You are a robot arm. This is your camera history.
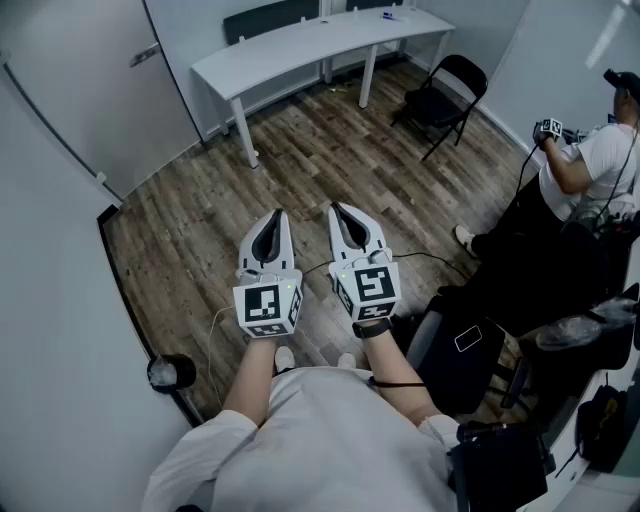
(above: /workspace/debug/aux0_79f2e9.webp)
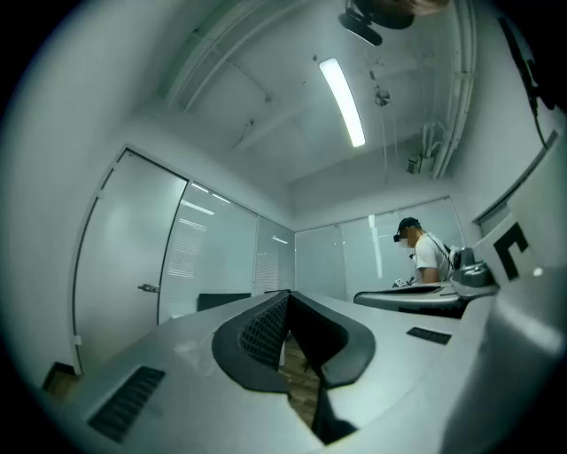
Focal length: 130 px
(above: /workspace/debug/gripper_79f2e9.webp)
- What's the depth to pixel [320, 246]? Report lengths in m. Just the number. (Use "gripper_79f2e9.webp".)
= 2.91
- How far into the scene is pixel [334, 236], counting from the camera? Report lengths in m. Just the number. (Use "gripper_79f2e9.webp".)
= 2.79
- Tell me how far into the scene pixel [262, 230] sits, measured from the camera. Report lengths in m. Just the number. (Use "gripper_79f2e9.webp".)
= 2.49
